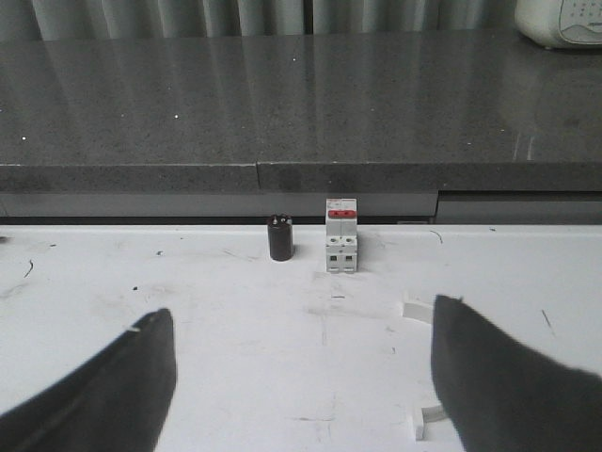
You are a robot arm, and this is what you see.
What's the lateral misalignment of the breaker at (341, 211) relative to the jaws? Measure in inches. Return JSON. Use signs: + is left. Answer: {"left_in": -1.7}
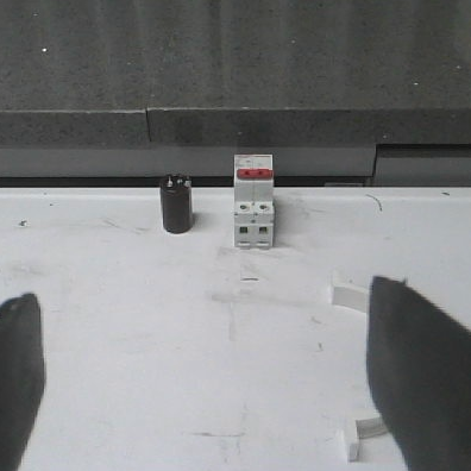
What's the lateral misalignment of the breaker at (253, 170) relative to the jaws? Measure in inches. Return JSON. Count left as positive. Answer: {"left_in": -1.7}
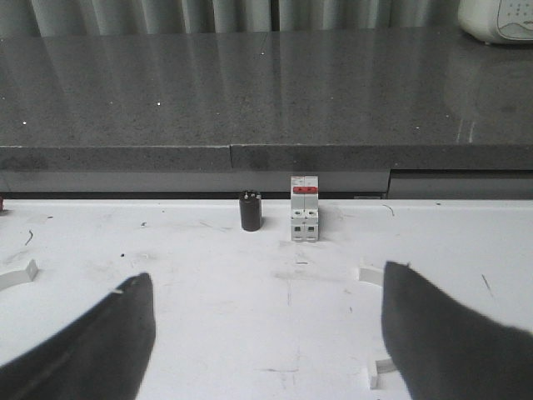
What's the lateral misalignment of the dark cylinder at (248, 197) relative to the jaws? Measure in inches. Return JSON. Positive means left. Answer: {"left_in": 1.0}
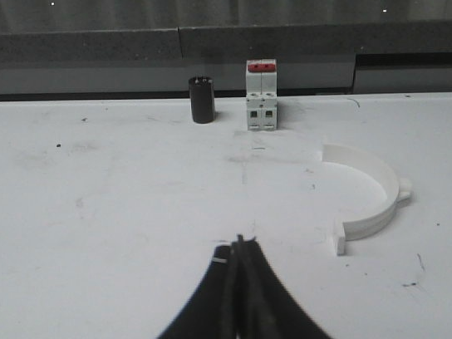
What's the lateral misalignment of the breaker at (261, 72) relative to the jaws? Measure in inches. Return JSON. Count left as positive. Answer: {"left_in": -1.1}
